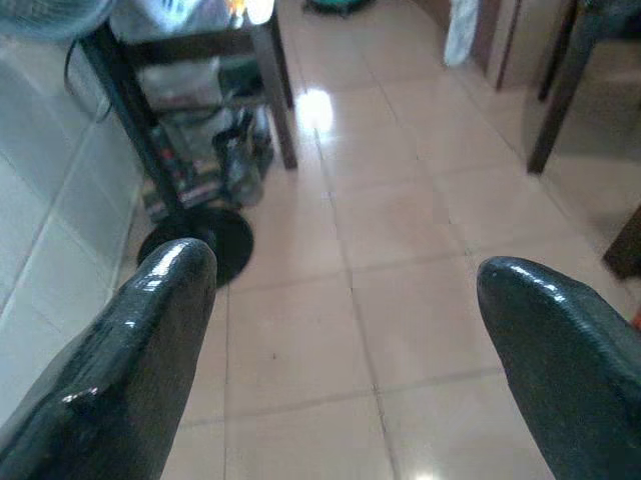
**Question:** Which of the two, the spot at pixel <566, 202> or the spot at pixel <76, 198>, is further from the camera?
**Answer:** the spot at pixel <566, 202>

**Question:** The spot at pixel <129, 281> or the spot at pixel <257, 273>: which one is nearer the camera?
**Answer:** the spot at pixel <129, 281>

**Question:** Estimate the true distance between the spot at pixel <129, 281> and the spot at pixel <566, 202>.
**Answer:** 1168 mm

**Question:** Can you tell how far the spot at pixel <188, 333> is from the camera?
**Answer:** 83 mm

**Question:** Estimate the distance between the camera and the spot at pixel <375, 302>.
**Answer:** 910 mm

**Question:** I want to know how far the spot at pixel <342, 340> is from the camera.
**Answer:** 868 mm

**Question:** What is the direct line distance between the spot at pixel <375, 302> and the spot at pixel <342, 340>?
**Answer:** 114 mm

